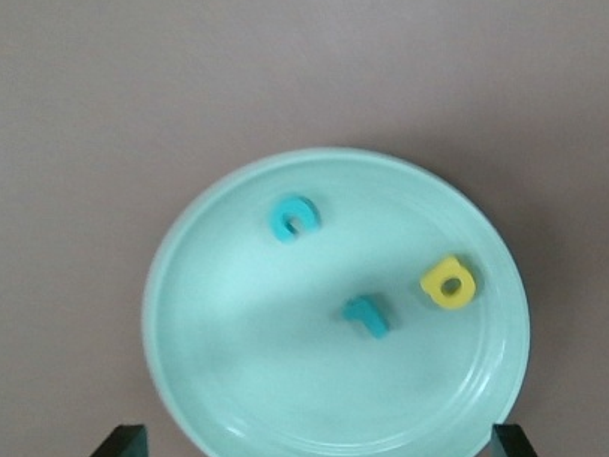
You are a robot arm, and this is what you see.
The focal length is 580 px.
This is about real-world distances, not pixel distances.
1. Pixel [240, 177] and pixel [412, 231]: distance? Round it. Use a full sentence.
The estimated distance from pixel [412, 231] to pixel [240, 177] is 4 inches.
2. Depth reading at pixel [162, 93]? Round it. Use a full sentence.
From where the picture was taken, pixel [162, 93] is about 12 inches away.
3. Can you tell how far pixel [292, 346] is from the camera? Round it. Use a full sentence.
The estimated depth of pixel [292, 346] from the camera is 13 inches.
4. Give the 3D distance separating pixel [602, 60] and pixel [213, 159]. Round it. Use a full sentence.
Between pixel [602, 60] and pixel [213, 159], the distance is 8 inches.
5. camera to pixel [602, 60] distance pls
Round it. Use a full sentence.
In this image, the depth of pixel [602, 60] is roughly 11 inches.
